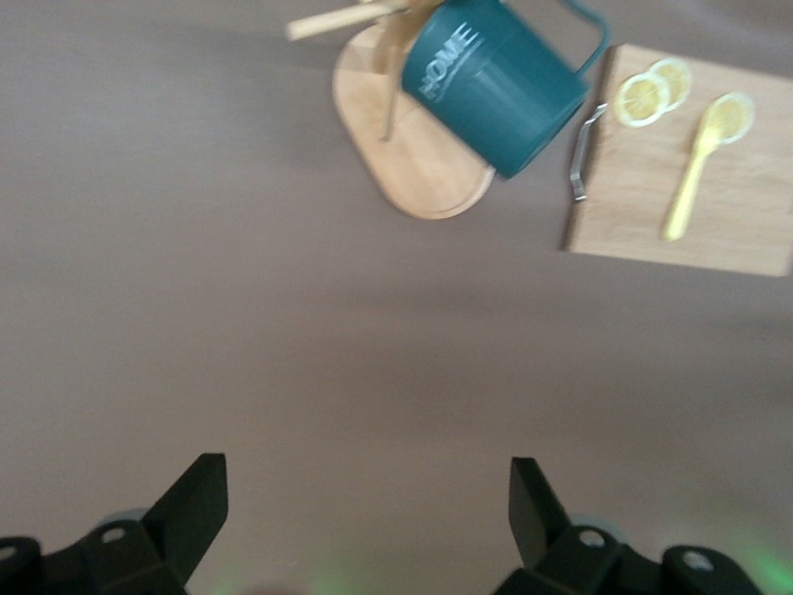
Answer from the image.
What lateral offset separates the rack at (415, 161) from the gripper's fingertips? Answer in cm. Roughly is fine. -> Right 3 cm.
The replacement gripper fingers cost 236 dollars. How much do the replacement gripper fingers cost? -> They cost 236 dollars.
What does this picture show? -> Two black gripper fingers reach in over a plain grey-brown surface, with a teal mug hanging on a wooden stand and a wooden board holding lemon slices and a yellow spoon beyond them.
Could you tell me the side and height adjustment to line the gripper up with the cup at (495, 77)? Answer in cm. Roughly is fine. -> Right 7 cm, up 18 cm.
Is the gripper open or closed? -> It is open.
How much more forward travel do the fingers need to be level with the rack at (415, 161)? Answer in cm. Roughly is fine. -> 40 cm.
